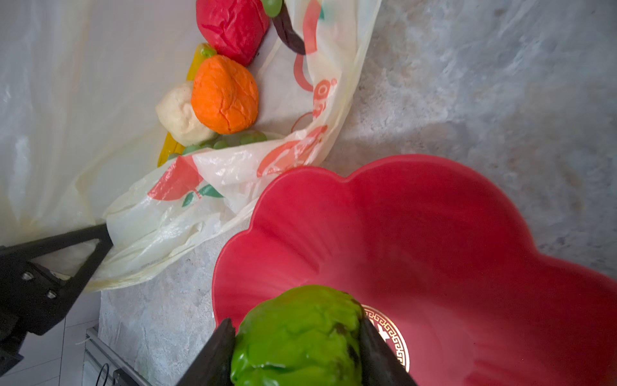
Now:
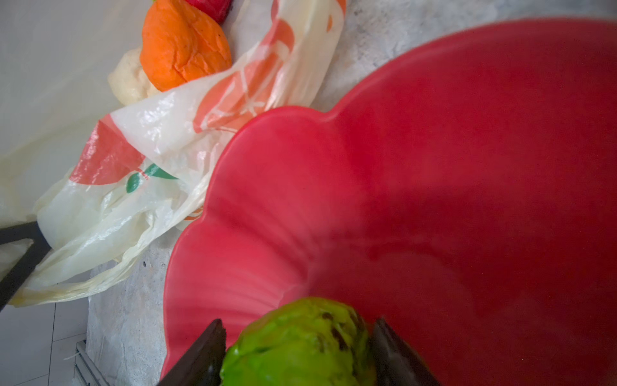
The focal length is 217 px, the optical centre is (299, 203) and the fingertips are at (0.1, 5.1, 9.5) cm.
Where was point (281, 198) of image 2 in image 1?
[307, 222]
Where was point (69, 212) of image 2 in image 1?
[138, 220]
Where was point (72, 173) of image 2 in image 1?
[150, 190]
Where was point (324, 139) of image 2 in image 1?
[341, 191]
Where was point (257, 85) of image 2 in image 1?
[302, 154]
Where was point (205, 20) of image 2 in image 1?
[242, 71]
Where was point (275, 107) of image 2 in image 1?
[309, 165]
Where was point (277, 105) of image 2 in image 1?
[310, 163]
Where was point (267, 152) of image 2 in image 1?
[300, 190]
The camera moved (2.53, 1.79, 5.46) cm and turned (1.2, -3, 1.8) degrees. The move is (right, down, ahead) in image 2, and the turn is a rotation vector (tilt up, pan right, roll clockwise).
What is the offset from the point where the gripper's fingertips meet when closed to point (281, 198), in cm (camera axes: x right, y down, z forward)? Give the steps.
In image 1: (307, 222)
Lens distortion: small
Corrected for the turn = (307, 222) rotated by (-1.2, 3, -1.8) degrees = (319, 226)
Disparity in x = 319 - 281 = 38 px
Pixels from centre = 319 - 299 = 20 px
Depth = (focal length * move right - pixels from centre * move ahead) / disparity = (217 * 2.53 - 20 * 5.46) / 38 = (549.01 - 109.2) / 38 = 439.81 / 38 = 11.6 cm
Right of the camera = (x - centre x) * depth / focal length = (281 - 299) * 11.6 / 217 = -1.0 cm
Down from the camera = (y - centre y) * depth / focal length = (198 - 203) * 11.6 / 217 = -0.3 cm
Offset = (right, down, depth) - fingertips = (-1.0, -0.3, 11.6) - (0.1, 5.1, 9.5) = (-1.1, -5.4, 2.1) cm
Between the fingers? no
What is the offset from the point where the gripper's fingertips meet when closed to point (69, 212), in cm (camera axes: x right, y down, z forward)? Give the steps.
In image 1: (138, 220)
Lens distortion: small
Corrected for the turn = (138, 220) rotated by (-1.2, 3, -1.8) degrees = (155, 229)
Disparity in x = 155 - 69 = 86 px
Pixels from centre = 155 - 299 = -144 px
Depth = (focal length * move right - pixels from centre * move ahead) / disparity = (217 * 2.53 - (-144) * 5.46) / 86 = (549.01 - (-786.24)) / 86 = 1335.25 / 86 = 15.5 cm
Right of the camera = (x - centre x) * depth / focal length = (69 - 299) * 15.5 / 217 = -16.4 cm
Down from the camera = (y - centre y) * depth / focal length = (212 - 203) * 15.5 / 217 = 0.6 cm
Offset = (right, down, depth) - fingertips = (-16.4, 0.6, 15.5) - (0.1, 5.1, 9.5) = (-16.5, -4.5, 6.0) cm
Between the fingers? no
